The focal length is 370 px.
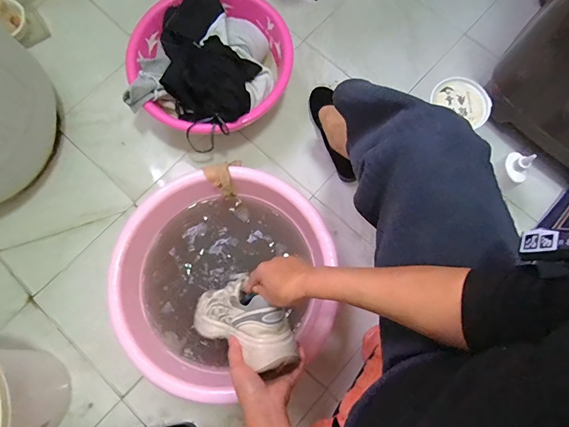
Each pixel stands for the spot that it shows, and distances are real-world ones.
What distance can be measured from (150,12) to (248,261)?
58.5cm

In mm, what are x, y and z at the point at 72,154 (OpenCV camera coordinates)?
(-508, -142, 886)

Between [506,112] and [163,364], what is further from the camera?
[506,112]

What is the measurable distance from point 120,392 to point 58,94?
71.7cm

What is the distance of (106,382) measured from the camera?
2.495 ft

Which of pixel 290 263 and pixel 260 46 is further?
pixel 260 46

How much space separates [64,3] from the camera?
3.199 feet

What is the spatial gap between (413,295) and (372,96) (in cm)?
28.8

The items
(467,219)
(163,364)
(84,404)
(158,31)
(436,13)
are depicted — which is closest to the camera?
(467,219)

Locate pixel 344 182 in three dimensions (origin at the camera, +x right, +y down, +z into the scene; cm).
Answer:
(13.9, -7.1, 86.4)

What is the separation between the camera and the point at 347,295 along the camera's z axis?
0.447 m

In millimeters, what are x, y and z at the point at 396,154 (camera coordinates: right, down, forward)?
(131, -69, 433)

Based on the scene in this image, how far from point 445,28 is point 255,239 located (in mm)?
833

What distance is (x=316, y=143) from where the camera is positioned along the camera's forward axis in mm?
894

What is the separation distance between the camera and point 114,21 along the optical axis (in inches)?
38.57

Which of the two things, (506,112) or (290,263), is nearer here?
(290,263)

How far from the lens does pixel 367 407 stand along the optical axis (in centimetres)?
42.0

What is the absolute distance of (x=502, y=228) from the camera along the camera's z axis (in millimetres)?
417

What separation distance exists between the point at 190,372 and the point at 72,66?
0.809m

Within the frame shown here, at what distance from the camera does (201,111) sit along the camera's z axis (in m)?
0.775

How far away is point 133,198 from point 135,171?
0.216ft

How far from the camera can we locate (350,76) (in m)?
0.945

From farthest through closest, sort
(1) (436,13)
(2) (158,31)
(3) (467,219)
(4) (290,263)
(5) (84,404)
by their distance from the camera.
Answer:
1. (1) (436,13)
2. (2) (158,31)
3. (5) (84,404)
4. (4) (290,263)
5. (3) (467,219)
